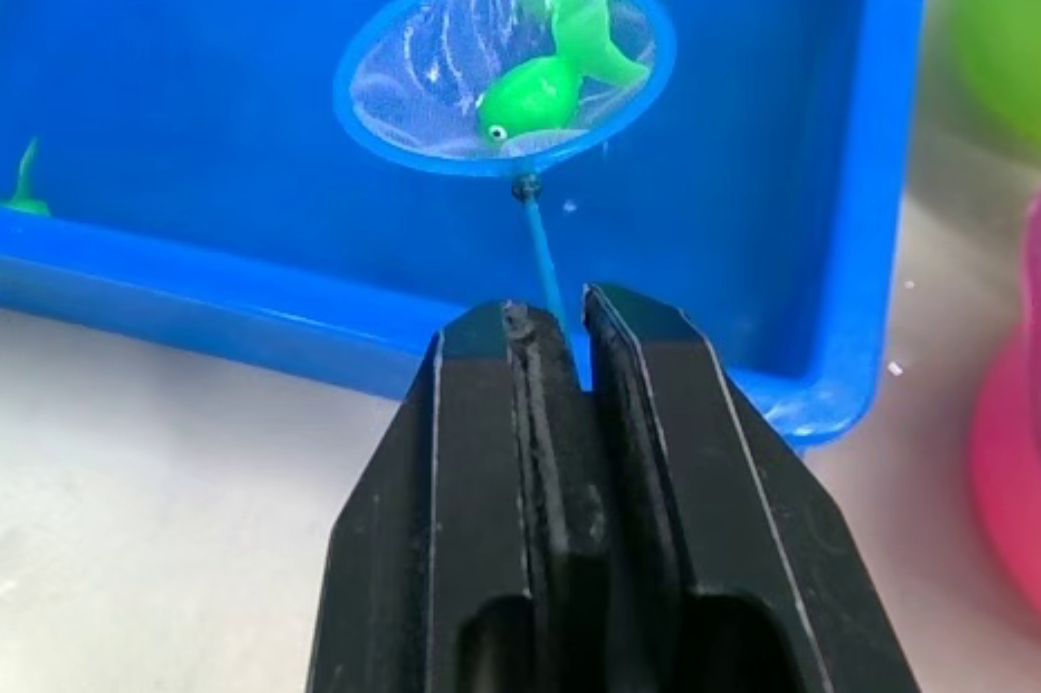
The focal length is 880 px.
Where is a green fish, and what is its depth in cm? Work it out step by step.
Position in the image: (530, 99)
Edges: (479, 101), (608, 22)
Apparent size = sqrt((608 - 479)**2 + (101 - 22)**2) = 151 px
Real size ~ 3.5 cm
Distance from the camera = focal length * real size / apparent size = 880 * 3.5 / 151 = 20.4 cm
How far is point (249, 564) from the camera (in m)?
0.210
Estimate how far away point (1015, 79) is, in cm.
21.1
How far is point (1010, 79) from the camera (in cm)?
21.3
